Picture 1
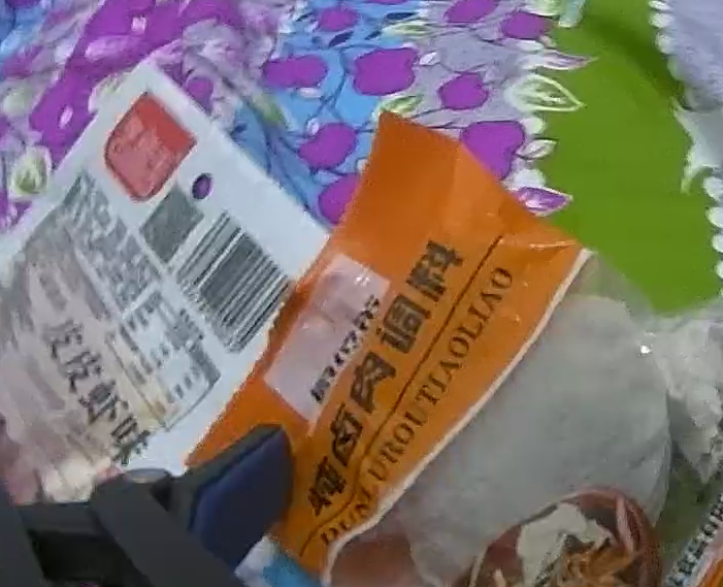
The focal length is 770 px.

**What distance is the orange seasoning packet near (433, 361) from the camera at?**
Roughly 4.9 inches.

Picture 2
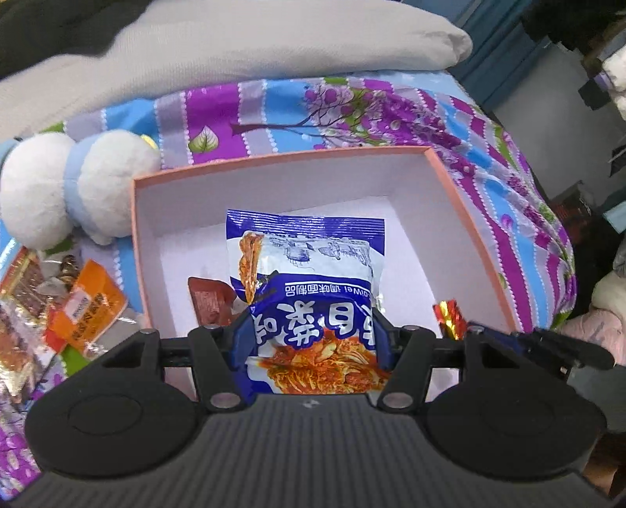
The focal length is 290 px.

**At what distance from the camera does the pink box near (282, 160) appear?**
10.6 inches or so.

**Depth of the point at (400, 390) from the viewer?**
2.5 inches or so.

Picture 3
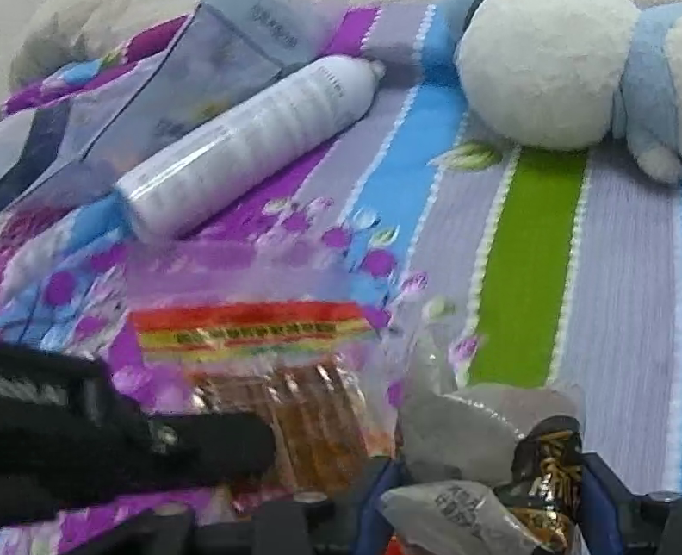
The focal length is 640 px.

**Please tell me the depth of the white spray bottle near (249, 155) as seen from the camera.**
Somewhere near 17.2 inches.

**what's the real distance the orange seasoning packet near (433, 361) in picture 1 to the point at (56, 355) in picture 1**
I'd say 4.7 inches.

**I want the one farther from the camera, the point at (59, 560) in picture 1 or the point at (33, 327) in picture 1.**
My answer is the point at (33, 327) in picture 1.

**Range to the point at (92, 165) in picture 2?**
It's 8.4 inches away.

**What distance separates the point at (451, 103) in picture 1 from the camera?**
8.9 inches or so.

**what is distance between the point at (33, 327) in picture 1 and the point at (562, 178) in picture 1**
Best guess: 6.0 inches.

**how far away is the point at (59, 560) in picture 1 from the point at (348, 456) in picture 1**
2.3 inches or so.

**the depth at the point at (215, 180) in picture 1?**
8.0 inches, roughly.

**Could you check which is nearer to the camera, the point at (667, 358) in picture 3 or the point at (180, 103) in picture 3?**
The point at (667, 358) in picture 3 is the nearer one.

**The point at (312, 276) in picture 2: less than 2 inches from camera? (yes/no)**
No

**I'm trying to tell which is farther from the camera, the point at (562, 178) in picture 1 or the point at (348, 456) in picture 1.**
The point at (562, 178) in picture 1.

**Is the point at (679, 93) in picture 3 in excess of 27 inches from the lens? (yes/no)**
No

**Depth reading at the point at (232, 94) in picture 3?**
Somewhere near 17.5 inches.

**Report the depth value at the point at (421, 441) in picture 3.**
That's 5.2 inches.

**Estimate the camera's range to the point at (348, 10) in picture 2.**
Its depth is about 21.3 inches.

